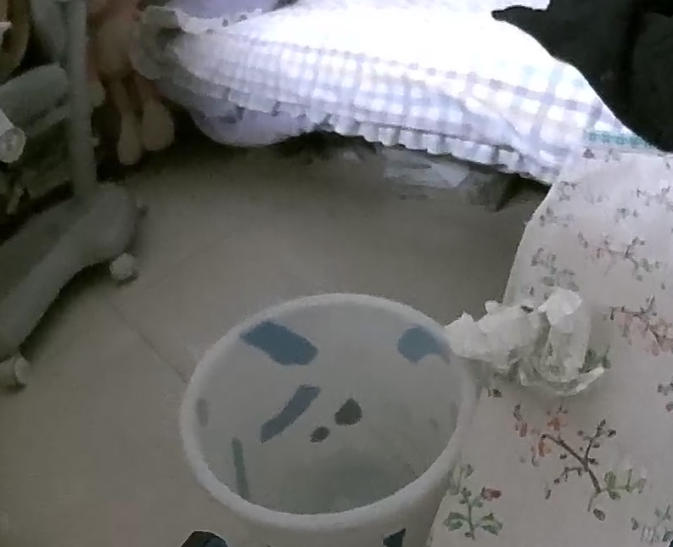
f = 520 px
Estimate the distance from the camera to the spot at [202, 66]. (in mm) The camera is 1131 millimeters from the spot at [202, 66].
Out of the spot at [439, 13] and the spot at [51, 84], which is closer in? That's the spot at [439, 13].
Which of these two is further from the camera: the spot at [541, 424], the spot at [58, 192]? The spot at [58, 192] is the more distant one.
